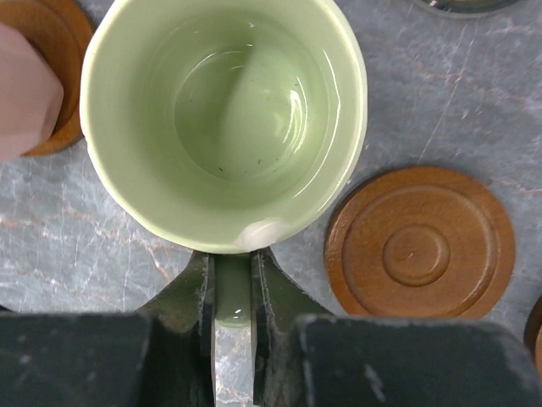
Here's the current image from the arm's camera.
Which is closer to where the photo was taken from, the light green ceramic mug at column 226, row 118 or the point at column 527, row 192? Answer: Pretty sure it's the light green ceramic mug at column 226, row 118.
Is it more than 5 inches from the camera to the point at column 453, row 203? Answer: Yes
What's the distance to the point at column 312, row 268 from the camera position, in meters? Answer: The point at column 312, row 268 sits about 0.242 meters away.
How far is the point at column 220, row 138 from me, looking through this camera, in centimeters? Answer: 15.5 centimeters.
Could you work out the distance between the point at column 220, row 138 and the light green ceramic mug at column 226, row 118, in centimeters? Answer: They're about 0.9 centimeters apart.
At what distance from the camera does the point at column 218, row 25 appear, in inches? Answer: Around 5.1 inches.
